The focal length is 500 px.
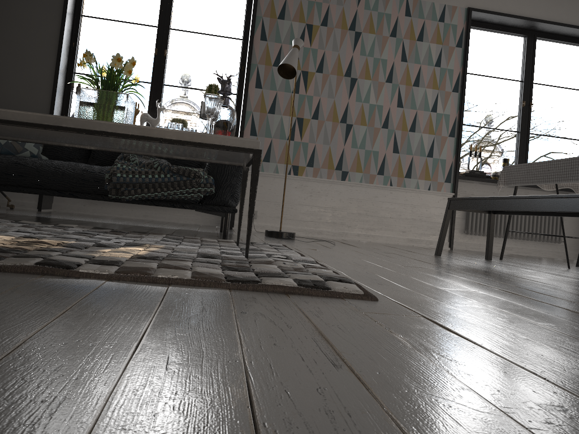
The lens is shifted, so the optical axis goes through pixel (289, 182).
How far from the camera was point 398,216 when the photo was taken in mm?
5217

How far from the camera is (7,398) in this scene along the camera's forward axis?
0.52m

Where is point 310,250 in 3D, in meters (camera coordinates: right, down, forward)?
(0.13, 0.42, 3.15)

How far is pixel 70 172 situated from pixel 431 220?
3.60 metres

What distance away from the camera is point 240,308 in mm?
1106

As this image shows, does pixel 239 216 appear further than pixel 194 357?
Yes

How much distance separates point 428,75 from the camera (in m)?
5.34

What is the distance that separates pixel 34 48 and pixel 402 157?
3.78 m

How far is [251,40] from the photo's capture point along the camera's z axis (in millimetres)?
5028

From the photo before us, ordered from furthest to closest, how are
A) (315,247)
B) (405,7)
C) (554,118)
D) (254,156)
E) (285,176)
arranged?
(554,118), (405,7), (285,176), (315,247), (254,156)

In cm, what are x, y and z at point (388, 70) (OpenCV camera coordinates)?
(104, -118, 527)

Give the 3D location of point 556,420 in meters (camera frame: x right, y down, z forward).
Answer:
(0.33, 0.29, 0.62)

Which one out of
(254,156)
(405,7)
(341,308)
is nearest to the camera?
(341,308)

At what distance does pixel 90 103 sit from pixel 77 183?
1056 mm

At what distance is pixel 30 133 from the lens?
2.23 m

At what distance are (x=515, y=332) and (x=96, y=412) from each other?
964 millimetres

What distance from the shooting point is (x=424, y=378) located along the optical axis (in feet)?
2.39

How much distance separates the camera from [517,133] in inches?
226

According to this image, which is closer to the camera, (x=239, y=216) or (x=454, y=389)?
(x=454, y=389)

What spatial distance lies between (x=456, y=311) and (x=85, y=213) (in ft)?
14.5

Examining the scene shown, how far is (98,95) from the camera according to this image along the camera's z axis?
7.30 ft

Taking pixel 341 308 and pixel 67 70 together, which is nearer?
pixel 341 308

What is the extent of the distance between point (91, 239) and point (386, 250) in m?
2.39
